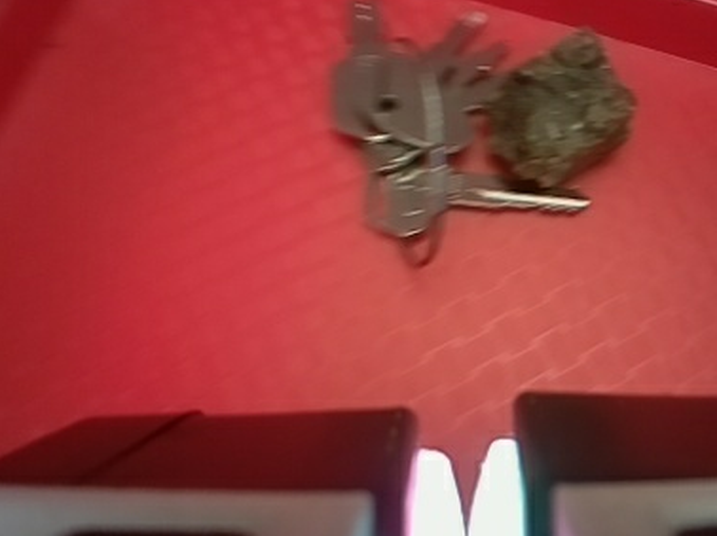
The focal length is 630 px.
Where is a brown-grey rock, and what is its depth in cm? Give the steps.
Position in the image: (560, 112)
Endpoints: (496, 153), (616, 77)
Size in pixels = √((616 − 496)² + (153 − 77)²) = 142 px
Actual size ≈ 3.3 cm
Distance = focal length × actual size ÷ size in pixels = 630 × 3.3 ÷ 142 = 14.6 cm
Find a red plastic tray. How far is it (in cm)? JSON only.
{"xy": [114, 213], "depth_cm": 16.3}
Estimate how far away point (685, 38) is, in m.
0.171
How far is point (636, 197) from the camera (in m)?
0.162
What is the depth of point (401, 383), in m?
0.149
